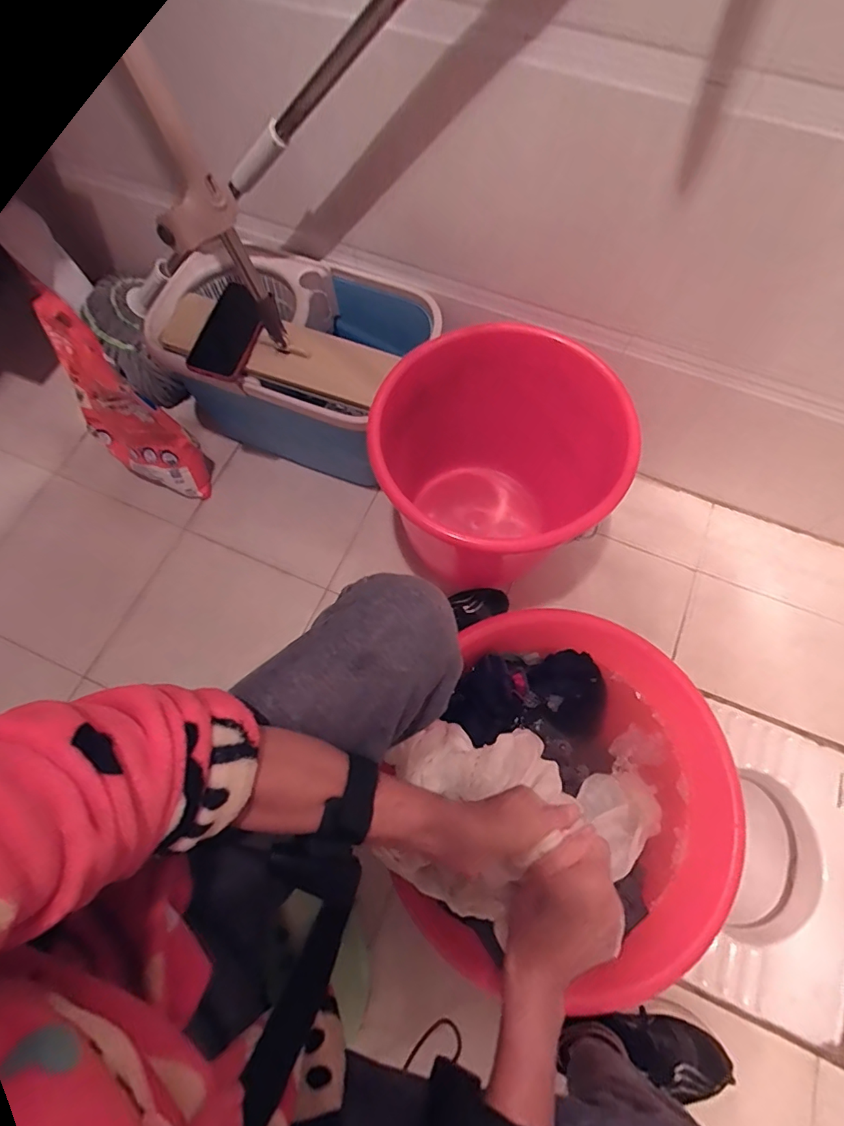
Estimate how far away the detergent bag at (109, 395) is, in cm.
85.5
